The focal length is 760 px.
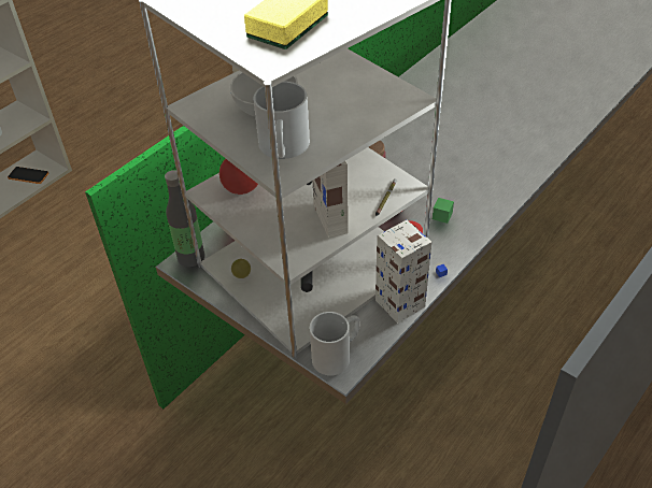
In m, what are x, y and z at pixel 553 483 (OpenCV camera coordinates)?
(0.383, 0.403, 1.290)

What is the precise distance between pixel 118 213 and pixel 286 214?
48.0cm

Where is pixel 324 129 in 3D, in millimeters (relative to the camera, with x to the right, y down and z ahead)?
(-3, -189, 1250)

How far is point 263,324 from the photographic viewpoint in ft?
4.865

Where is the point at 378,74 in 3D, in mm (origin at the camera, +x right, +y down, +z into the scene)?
(93, -302, 1356)

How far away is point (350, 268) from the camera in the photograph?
1574 mm

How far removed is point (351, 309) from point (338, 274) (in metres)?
0.095

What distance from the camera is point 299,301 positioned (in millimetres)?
1515

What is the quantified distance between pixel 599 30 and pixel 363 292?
47.51 inches

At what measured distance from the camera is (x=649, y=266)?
103.3cm

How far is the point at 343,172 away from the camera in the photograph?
125.6cm

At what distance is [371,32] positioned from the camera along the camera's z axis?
1.086 m

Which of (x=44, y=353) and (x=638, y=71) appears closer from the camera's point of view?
(x=638, y=71)

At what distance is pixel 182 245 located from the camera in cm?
155.7

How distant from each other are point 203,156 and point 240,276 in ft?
1.368

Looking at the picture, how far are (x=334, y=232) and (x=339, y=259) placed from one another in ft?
0.817

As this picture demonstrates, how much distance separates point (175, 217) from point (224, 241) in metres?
0.177

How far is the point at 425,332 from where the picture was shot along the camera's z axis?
2362mm

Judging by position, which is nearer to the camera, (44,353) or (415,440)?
(415,440)

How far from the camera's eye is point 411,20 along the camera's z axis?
2318 mm
